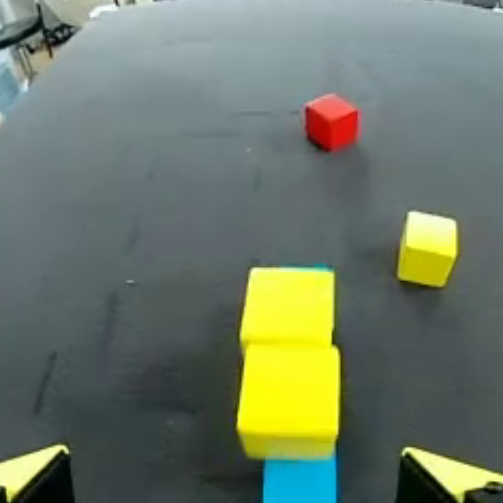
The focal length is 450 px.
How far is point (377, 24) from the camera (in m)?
0.489
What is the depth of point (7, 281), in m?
0.294
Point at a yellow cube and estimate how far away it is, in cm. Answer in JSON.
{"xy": [290, 382], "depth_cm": 13.8}
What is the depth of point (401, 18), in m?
0.501
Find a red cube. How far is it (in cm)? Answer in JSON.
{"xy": [332, 120], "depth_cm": 31.5}
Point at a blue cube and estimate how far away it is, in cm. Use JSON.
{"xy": [300, 484], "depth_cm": 17.2}
